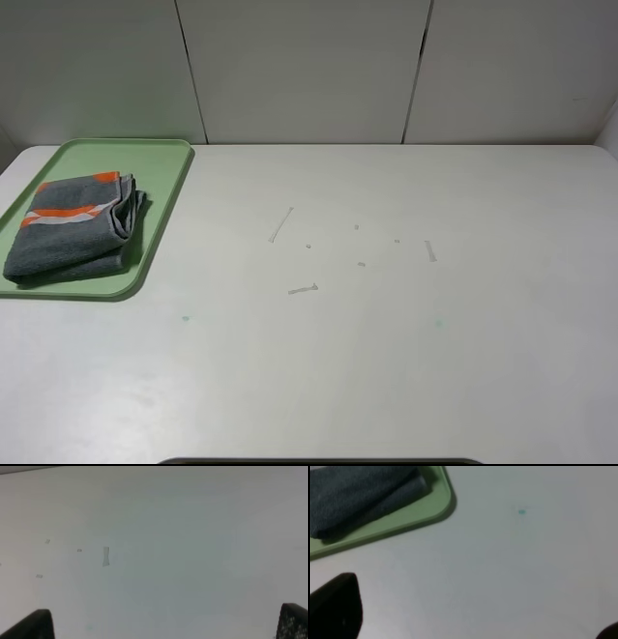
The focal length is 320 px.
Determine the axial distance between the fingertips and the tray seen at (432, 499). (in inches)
Roughly 12.0 inches.
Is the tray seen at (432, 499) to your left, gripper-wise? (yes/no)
Yes
